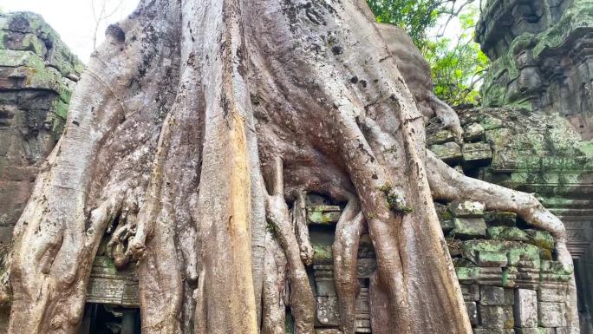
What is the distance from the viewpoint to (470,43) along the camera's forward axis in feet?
36.4

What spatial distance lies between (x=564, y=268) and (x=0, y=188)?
4.38 m

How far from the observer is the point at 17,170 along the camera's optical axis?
3.95 m

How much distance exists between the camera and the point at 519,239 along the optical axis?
3186mm

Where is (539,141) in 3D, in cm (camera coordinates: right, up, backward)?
(201, 21, -383)

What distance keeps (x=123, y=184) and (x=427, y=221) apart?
6.90ft

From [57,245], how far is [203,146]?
1.09 m

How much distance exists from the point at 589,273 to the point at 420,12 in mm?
4817

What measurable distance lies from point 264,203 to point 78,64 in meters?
3.25

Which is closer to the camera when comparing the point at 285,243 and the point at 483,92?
the point at 285,243

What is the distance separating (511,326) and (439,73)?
729 cm

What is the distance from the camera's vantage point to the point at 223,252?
2.48 metres

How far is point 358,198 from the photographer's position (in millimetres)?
3188

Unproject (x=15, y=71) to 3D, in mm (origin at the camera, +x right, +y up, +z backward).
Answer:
(-2463, 835, -4066)

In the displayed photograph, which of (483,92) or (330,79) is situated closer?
(330,79)

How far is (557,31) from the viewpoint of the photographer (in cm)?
467

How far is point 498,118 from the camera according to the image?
13.4 ft

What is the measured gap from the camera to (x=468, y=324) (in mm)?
2625

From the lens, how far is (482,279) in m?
2.96

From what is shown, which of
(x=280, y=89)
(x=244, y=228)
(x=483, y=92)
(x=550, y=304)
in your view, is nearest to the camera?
(x=244, y=228)

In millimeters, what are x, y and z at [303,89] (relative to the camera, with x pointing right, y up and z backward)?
(55, 581, -3496)

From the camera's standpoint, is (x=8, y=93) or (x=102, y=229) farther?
(x=8, y=93)

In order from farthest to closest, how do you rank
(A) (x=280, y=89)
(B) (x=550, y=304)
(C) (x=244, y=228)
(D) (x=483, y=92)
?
(D) (x=483, y=92) → (A) (x=280, y=89) → (B) (x=550, y=304) → (C) (x=244, y=228)
